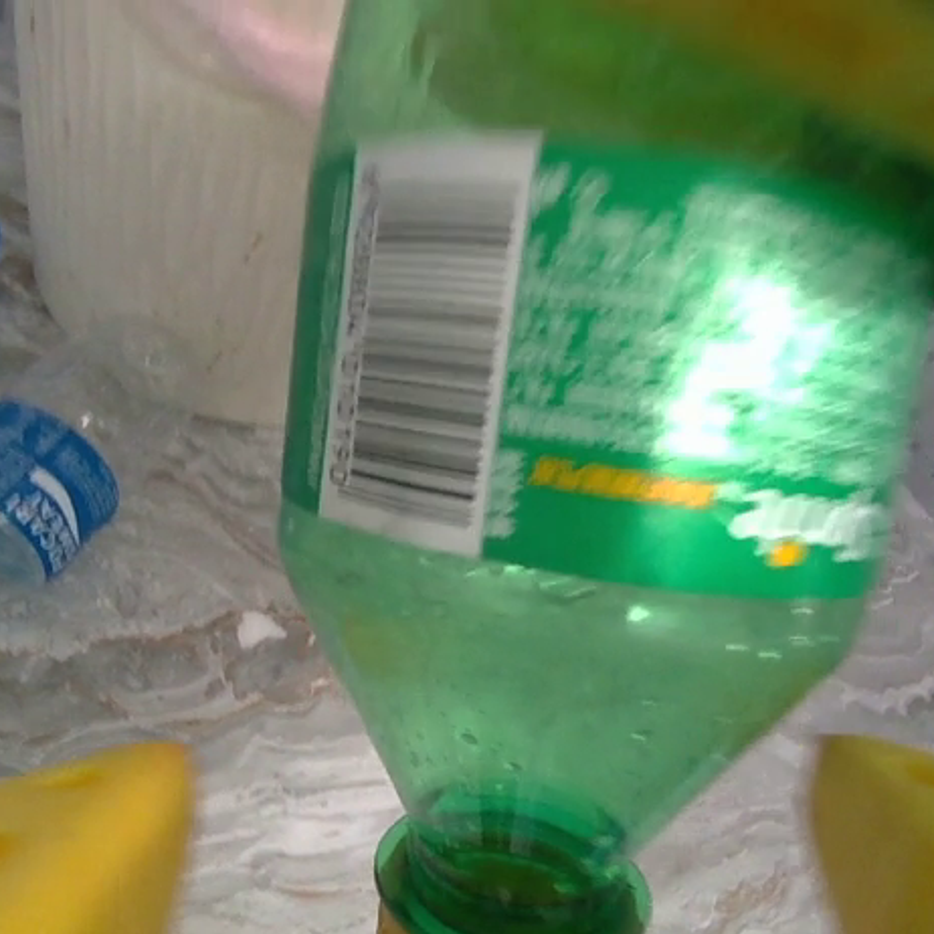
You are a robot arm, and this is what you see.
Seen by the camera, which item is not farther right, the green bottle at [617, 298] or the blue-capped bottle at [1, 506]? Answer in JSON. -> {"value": "the blue-capped bottle"}
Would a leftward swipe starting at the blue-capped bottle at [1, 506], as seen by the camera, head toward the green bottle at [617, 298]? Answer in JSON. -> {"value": "no"}
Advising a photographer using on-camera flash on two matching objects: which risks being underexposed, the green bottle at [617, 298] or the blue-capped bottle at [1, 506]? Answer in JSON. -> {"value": "the blue-capped bottle"}
